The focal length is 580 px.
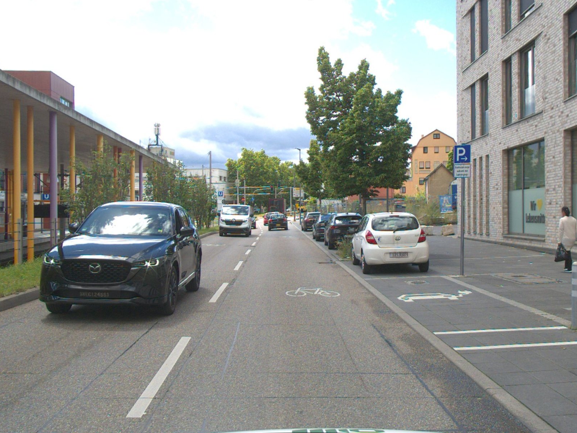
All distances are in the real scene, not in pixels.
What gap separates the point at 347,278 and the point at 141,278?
266 inches

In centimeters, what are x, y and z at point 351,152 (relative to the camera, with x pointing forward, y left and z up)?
(2120, -231, 225)

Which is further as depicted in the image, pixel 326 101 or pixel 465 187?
pixel 465 187

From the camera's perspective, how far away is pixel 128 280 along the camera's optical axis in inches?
331

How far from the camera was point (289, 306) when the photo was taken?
9.80m

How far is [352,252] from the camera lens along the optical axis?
19.8m

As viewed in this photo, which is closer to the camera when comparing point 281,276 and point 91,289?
point 91,289

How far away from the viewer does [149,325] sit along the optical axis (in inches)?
322

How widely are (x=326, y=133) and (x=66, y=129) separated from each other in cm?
1390

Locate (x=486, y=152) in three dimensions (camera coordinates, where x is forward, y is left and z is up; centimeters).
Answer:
(2496, -858, 267)

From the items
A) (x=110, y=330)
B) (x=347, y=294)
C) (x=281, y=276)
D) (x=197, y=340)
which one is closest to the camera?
(x=197, y=340)

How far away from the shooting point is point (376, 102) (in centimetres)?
1992

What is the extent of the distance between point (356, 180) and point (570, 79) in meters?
7.23

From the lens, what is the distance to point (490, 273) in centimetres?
1382

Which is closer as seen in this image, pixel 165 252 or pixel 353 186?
pixel 165 252

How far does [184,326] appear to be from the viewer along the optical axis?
8.08 m

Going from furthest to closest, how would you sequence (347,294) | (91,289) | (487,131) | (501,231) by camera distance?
(487,131) → (501,231) → (347,294) → (91,289)

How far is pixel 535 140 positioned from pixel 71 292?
56.0 feet

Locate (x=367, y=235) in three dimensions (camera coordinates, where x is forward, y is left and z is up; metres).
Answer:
(14.85, -2.02, -0.46)

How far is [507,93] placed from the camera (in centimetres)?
2283

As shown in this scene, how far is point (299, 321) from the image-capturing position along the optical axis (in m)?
8.48

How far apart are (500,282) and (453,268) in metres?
3.29

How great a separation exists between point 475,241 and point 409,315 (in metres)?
17.4
